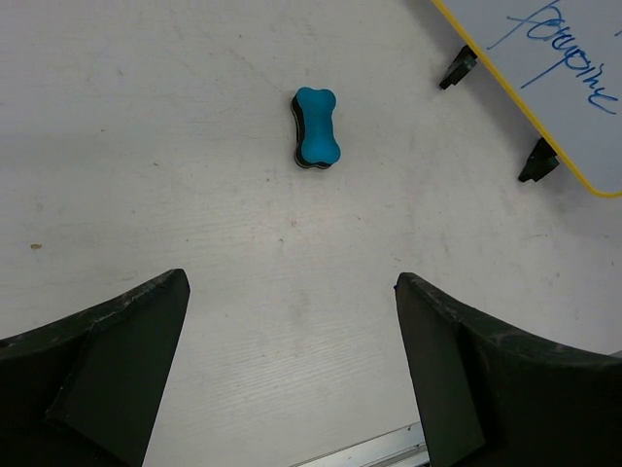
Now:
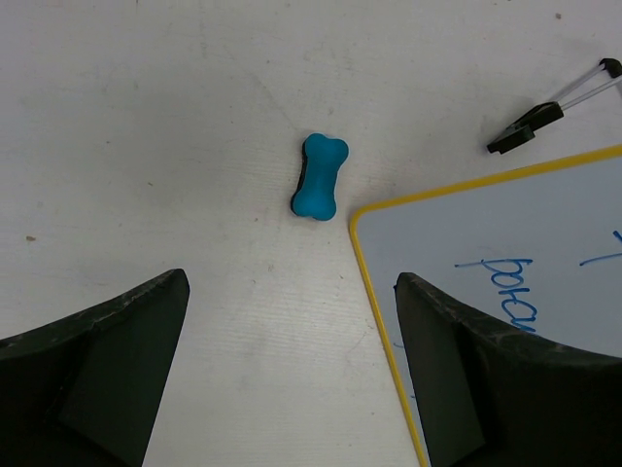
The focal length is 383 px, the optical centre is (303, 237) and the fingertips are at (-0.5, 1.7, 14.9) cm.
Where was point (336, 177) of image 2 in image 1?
[332, 123]
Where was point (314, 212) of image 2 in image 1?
[322, 157]
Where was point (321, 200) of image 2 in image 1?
[325, 145]
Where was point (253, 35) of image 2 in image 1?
[220, 14]
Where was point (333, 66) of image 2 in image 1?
[298, 33]
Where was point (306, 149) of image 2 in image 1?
[299, 102]
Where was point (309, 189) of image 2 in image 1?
[312, 136]
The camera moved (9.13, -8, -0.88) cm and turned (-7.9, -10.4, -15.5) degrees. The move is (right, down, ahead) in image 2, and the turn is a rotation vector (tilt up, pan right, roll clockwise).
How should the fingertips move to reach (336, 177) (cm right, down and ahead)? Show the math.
In image 1: (332, 123)
Lens distortion: small
Corrected for the turn = (332, 123) rotated by (7.9, 10.4, 15.5) degrees = (447, 81)
Parallax in x = 447 - 336 = 111 px
Pixels from centre = 447 - 303 = 144 px
Depth = (focal length * move right - pixels from centre * move ahead) / parallax = (383 * 9.13 - 144 * (-0.88)) / 111 = (3496.79 - (-126.72)) / 111 = 3623.51 / 111 = 32.6 cm
Right of the camera = (x - centre x) * depth / focal length = (336 - 303) * 32.6 / 383 = 2.8 cm
Down from the camera = (y - centre y) * depth / focal length = (177 - 237) * 32.6 / 383 = -5.1 cm
Offset = (right, down, depth) - fingertips = (2.8, -5.1, 32.6) - (-0.5, 1.7, 14.9) = (3.3, -6.8, 17.7) cm
Is that point where the fingertips would close? no
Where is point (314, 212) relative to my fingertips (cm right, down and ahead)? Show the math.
In image 1: (322, 157)
Lens distortion: small
Corrected for the turn = (322, 157) rotated by (7.9, 10.4, 15.5) degrees = (424, 115)
Parallax in x = 424 - 314 = 110 px
Pixels from centre = 424 - 303 = 121 px
Depth = (focal length * move right - pixels from centre * move ahead) / parallax = (383 * 9.13 - 121 * (-0.88)) / 110 = (3496.79 - (-106.48)) / 110 = 3603.27 / 110 = 32.8 cm
Right of the camera = (x - centre x) * depth / focal length = (314 - 303) * 32.8 / 383 = 0.9 cm
Down from the camera = (y - centre y) * depth / focal length = (212 - 237) * 32.8 / 383 = -2.1 cm
Offset = (right, down, depth) - fingertips = (0.9, -2.1, 32.8) - (-0.5, 1.7, 14.9) = (1.4, -3.8, 17.9) cm
Is that point where the fingertips would close? no
